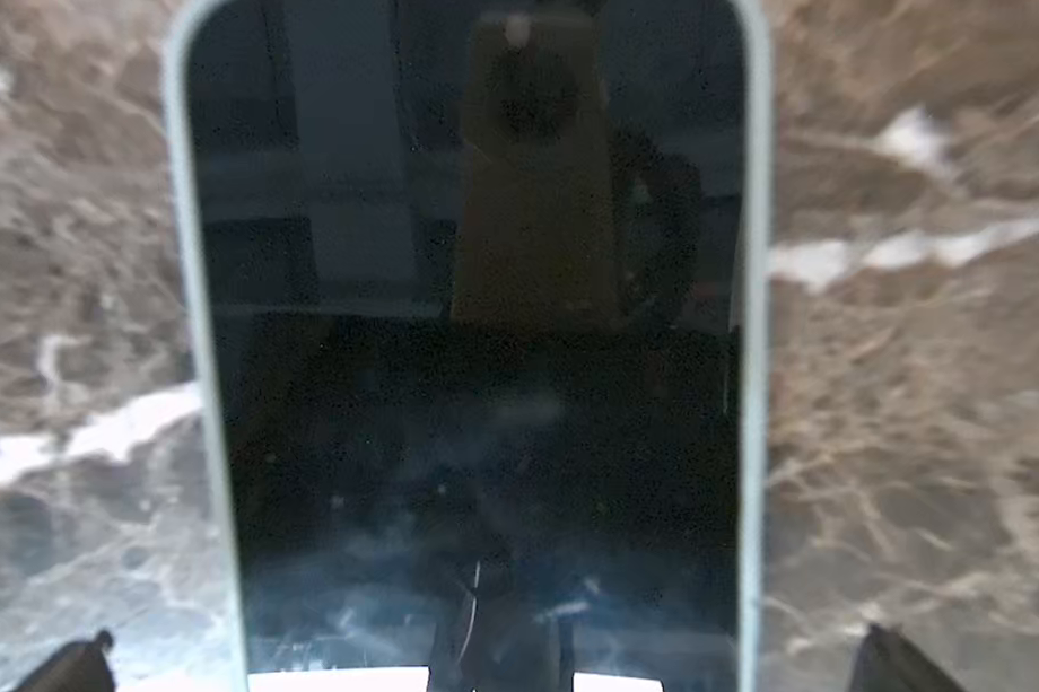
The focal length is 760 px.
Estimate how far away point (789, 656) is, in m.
0.12
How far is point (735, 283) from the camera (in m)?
0.10
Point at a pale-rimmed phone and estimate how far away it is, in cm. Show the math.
Location: (478, 339)
Opposite edges: (208, 432), (766, 432)
Size in the image = 766 - 208 = 558 px
Real size: about 8.2 cm
Distance = focal length * real size / size in the image = 760 * 8.2 / 558 = 11.2 cm
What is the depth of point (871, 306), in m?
0.11
